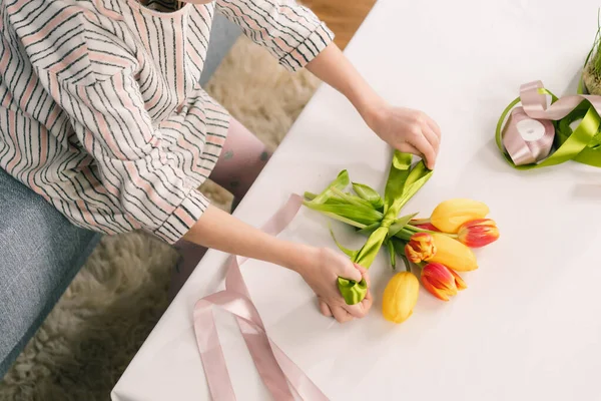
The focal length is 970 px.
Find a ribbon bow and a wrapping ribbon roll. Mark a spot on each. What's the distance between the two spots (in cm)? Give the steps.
Ribbon bow: pixel (372, 214), depth ≈ 133.1 cm
Wrapping ribbon roll: pixel (527, 137), depth ≈ 138.1 cm
Gap across the image ≈ 25.0 cm
Depth gap = 138.1 - 133.1 = 5.0 cm
Straight-line distance = √(gap across the image² + depth gap²) = √(25.0² + 5.0²) = 25.5 cm
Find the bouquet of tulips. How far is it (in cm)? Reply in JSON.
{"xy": [406, 236], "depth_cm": 132.7}
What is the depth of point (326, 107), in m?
1.471
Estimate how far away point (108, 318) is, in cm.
181.6
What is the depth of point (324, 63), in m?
1.457
